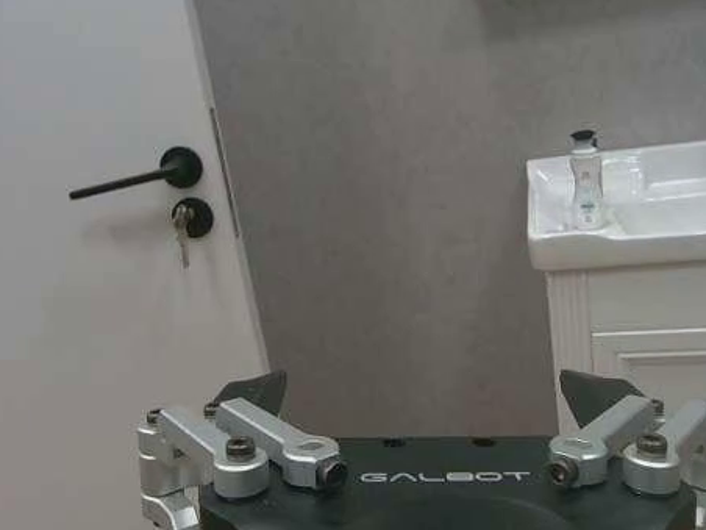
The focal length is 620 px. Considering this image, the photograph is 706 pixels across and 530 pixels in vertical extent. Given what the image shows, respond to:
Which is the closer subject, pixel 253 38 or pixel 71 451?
pixel 71 451

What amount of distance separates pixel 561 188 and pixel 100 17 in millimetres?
776

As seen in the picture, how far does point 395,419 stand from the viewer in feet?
4.754

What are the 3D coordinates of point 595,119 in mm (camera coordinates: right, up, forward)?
(459, 274, 1128)

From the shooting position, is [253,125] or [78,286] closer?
[78,286]

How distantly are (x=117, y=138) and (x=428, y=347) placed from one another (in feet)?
2.703

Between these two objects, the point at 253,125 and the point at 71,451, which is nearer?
the point at 71,451

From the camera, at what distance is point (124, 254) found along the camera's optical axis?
81.0 centimetres

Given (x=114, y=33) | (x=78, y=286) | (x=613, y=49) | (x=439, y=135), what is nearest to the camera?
(x=114, y=33)

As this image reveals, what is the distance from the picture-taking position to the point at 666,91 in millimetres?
1083

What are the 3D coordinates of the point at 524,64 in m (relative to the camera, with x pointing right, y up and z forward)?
(0.323, 0.377, 1.132)

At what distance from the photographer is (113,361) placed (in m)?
0.858

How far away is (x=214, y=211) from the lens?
779mm

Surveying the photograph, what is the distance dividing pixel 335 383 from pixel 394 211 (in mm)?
442

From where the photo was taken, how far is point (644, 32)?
1.061 m

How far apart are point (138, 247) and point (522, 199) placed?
0.743 meters

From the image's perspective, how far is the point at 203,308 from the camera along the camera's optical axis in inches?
32.11

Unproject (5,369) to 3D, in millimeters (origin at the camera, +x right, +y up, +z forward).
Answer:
(-472, -142, 875)

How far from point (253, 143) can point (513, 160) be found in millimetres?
541

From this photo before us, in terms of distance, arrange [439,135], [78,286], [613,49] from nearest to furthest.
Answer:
[78,286] < [613,49] < [439,135]

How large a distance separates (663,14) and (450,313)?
705 millimetres

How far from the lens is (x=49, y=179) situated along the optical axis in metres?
0.795

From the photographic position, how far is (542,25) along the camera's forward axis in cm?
110.2
